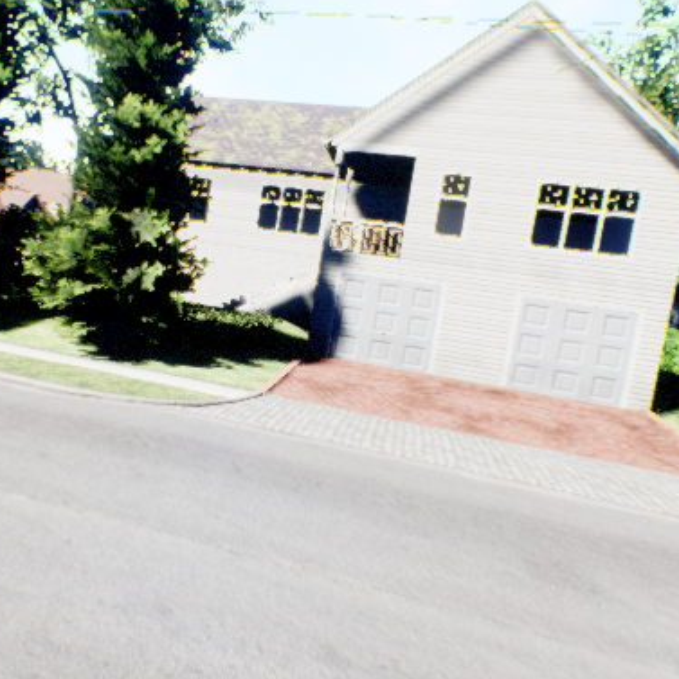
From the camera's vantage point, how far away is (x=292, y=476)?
7.77m

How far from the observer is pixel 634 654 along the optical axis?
5.03m

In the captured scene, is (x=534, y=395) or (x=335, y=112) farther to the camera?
(x=335, y=112)

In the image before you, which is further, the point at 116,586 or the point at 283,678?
the point at 116,586

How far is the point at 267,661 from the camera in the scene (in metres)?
3.85

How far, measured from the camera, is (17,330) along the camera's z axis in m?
15.3

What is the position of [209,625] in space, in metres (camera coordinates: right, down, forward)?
(-0.95, 2.07, 4.09)

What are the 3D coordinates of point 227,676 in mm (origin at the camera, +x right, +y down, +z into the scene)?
(-726, 2139, 3618)

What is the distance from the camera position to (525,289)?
18390 mm

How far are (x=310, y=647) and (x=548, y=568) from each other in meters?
3.31

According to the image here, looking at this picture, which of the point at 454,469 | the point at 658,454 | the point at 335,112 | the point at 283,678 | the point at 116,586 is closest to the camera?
the point at 283,678

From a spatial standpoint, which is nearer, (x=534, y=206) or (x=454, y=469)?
(x=454, y=469)

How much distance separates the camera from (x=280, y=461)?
8307 millimetres

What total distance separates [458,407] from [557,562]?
8.58m

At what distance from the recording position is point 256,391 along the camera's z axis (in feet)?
43.1

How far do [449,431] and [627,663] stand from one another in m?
8.07

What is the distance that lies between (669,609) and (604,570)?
743mm

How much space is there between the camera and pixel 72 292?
13.8m

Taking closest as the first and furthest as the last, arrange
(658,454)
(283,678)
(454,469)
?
1. (283,678)
2. (454,469)
3. (658,454)

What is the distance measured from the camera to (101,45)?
13404 millimetres

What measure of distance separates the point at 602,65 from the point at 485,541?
1558cm

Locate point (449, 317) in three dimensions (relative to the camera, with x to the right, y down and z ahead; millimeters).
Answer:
(3297, -694, 18674)

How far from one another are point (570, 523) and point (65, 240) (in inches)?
463
